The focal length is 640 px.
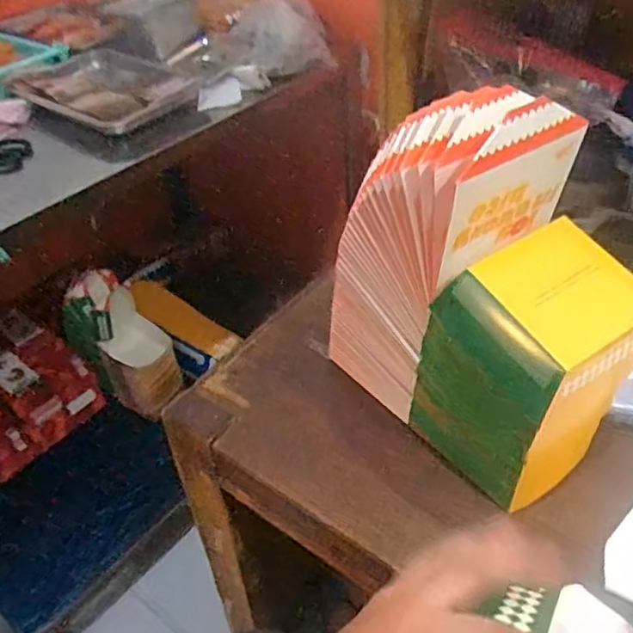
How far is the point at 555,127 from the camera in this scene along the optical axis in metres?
0.381

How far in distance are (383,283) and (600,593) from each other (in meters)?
0.258

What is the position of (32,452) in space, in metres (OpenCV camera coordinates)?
(-0.568, 0.273, 1.279)

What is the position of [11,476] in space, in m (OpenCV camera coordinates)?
(-0.600, 0.316, 1.259)

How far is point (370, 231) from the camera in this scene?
1.551 ft

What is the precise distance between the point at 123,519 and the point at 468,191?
43.20 inches

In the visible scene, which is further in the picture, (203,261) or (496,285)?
(203,261)

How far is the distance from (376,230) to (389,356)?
0.113m

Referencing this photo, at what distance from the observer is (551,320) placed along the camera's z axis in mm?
387

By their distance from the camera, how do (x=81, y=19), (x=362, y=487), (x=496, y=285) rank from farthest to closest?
(x=81, y=19) > (x=362, y=487) > (x=496, y=285)

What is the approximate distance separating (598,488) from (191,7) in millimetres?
919

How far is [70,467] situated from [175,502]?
0.753ft

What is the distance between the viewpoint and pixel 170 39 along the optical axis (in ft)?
3.349

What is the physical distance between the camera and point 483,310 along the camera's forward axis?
40.2 cm

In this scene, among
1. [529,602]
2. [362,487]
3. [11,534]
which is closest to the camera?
[529,602]

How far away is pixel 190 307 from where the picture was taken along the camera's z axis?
137.5 cm

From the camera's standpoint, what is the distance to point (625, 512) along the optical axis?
1.558 ft

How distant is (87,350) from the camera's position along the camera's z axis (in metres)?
1.251

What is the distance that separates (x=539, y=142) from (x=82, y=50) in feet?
3.166

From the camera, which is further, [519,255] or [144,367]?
[144,367]

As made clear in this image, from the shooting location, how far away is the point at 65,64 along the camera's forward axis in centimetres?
100.5

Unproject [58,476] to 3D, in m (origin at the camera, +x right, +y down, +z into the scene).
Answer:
(-0.518, 0.321, 1.285)

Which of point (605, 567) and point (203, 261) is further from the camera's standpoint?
point (203, 261)
